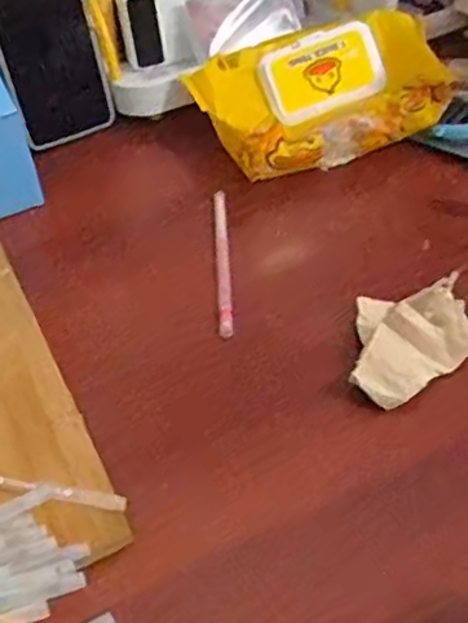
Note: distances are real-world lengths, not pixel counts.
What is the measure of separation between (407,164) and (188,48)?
0.222 metres

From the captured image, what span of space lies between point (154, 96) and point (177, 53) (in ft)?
0.214

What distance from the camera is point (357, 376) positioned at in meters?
0.424

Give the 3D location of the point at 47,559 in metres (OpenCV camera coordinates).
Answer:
(-0.091, 0.121, 0.346)

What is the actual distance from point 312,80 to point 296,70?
0.59 inches

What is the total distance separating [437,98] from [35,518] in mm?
428

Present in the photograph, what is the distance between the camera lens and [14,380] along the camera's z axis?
0.426 meters

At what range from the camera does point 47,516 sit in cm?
37.0

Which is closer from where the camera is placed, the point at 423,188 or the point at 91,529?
the point at 91,529

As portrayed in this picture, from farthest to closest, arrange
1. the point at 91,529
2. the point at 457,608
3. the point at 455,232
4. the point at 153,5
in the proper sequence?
the point at 153,5 > the point at 455,232 > the point at 457,608 > the point at 91,529

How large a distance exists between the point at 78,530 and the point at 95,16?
40.5cm

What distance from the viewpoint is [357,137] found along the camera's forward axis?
55.5cm

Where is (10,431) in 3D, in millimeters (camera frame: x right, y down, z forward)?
(-128, 69, 406)

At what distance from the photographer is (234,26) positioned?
616 millimetres

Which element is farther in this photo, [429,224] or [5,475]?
[429,224]

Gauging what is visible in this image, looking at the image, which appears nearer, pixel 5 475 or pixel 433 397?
pixel 5 475

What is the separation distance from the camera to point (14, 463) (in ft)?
1.294

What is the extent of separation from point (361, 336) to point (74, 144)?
298 millimetres

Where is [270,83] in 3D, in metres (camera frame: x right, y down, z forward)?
(0.029, -0.184, 0.580)

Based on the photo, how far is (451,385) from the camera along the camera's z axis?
45.6 centimetres

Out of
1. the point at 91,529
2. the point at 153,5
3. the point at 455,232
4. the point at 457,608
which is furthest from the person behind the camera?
the point at 153,5

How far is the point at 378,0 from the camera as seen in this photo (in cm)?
62.9

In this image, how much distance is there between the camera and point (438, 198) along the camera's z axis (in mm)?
553
